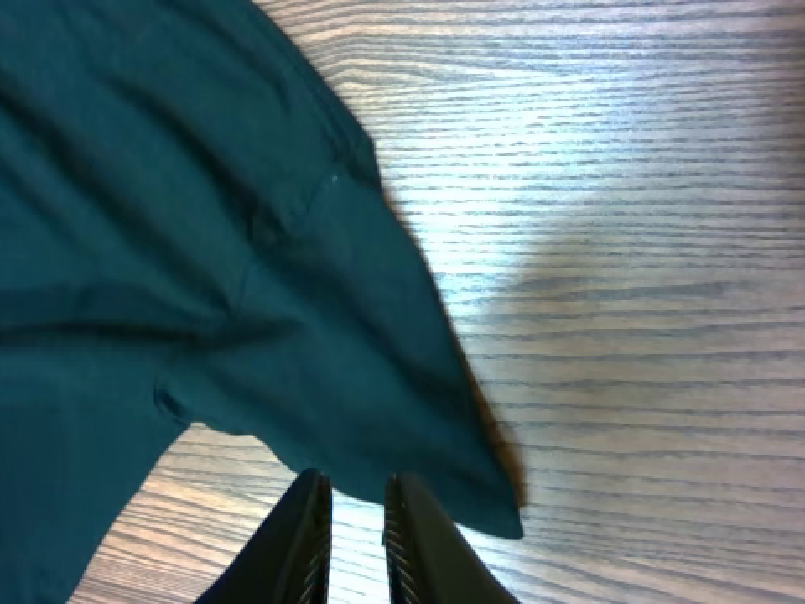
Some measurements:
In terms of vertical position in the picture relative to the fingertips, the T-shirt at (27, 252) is further up.
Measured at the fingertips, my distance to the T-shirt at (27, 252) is 273 mm.
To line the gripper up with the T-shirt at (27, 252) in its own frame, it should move 179 mm left and 27 mm down.
